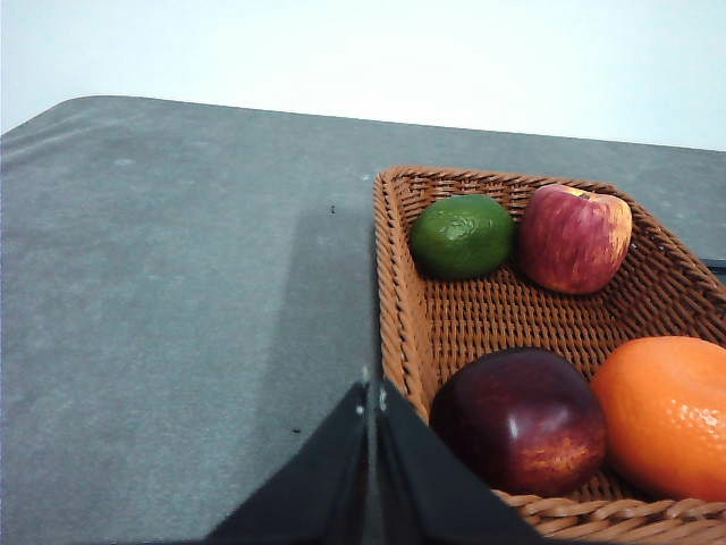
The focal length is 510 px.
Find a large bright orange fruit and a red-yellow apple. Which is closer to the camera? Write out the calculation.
Large bright orange fruit: pixel (659, 386), depth ≈ 21.3 cm
Red-yellow apple: pixel (573, 241), depth ≈ 32.7 cm
Depths: 21.3 < 32.7
Closer to the camera: large bright orange fruit
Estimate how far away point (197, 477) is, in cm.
23.1
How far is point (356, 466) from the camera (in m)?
0.092
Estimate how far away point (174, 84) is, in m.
0.687
